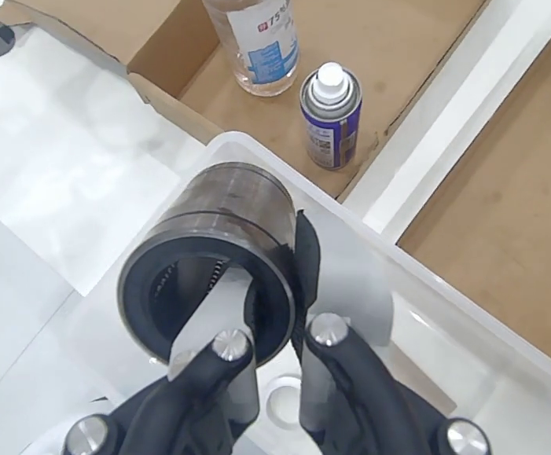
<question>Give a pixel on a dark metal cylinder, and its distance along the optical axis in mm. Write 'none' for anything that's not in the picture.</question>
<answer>column 219, row 240, 98 millimeters</answer>
